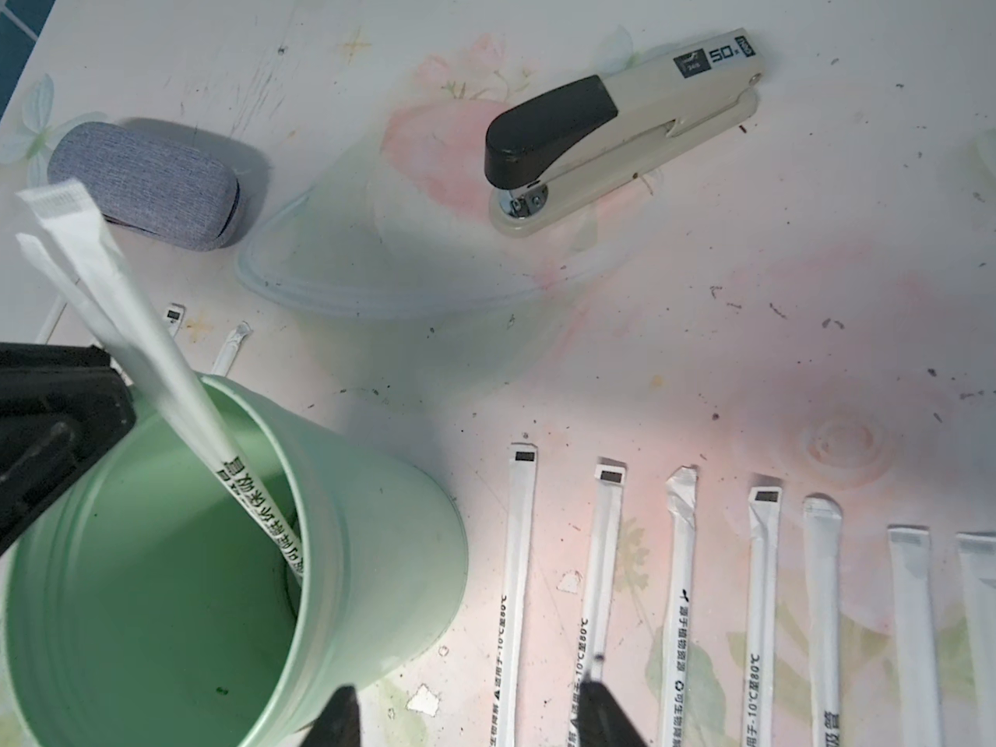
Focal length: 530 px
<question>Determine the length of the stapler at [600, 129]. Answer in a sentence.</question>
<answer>I'd put the stapler at [600, 129] at 14.7 cm.</answer>
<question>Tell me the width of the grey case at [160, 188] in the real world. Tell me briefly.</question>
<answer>About 6.0 cm.</answer>
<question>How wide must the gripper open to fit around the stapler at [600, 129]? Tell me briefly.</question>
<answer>Somewhere near 6.0 cm.</answer>
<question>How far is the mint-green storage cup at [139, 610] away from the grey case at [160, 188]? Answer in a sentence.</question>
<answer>It comes to 27.1 cm.</answer>
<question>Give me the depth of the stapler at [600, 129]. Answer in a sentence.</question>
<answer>Its depth is about 26.5 cm.</answer>
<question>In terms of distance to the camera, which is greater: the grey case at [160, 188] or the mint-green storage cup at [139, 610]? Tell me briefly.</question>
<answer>the grey case</answer>
